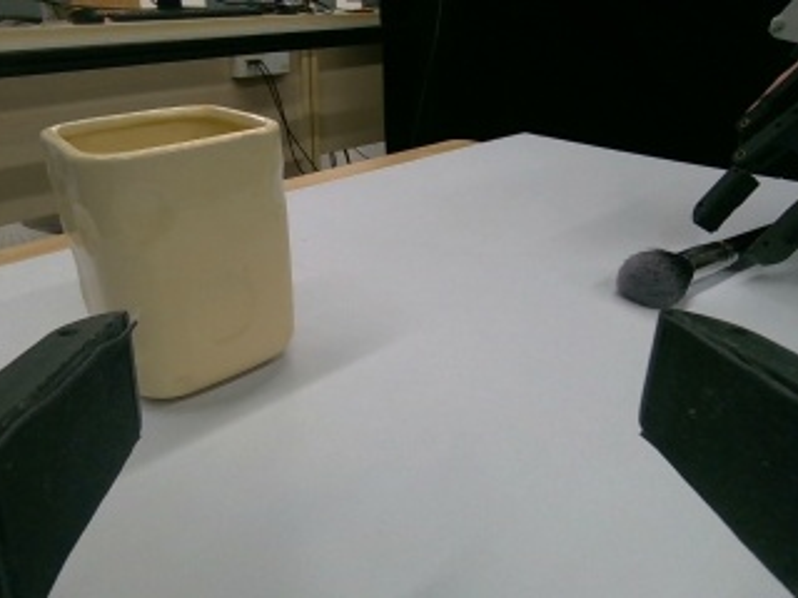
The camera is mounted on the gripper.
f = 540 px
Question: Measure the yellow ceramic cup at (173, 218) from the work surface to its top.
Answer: about 0.111 m

